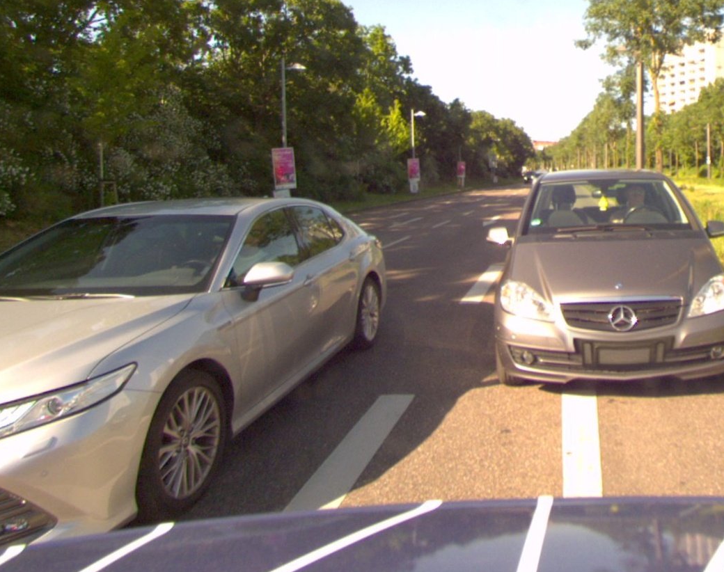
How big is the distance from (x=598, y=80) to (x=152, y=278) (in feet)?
94.3

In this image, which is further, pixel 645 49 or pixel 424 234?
pixel 424 234

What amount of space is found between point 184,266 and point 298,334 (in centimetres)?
192

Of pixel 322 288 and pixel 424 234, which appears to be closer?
pixel 322 288

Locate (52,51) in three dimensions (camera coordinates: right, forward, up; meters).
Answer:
(-10.58, 25.82, 8.57)

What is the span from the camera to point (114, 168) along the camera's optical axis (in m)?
24.1

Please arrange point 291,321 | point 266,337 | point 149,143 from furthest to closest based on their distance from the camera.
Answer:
point 149,143
point 291,321
point 266,337

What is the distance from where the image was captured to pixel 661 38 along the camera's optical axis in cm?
1611

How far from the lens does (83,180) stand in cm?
2302

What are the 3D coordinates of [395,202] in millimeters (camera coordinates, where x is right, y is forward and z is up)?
(2172, 38299, 4908)

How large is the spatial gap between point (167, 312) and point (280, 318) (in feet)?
2.22

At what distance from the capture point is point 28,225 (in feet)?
64.4

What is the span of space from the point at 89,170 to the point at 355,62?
12.2 metres

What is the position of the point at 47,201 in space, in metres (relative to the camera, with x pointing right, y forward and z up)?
(-7.92, 19.91, 2.45)

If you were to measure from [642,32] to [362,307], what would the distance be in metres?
17.0

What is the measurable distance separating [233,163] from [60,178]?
34.3ft

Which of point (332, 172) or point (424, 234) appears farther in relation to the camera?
point (332, 172)

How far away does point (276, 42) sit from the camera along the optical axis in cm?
2924

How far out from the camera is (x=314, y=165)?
3656 cm

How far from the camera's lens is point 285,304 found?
4.69 metres

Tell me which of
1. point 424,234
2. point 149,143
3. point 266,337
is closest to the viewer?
point 266,337

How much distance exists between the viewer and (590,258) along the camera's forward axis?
4439mm

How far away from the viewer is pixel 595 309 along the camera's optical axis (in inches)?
158
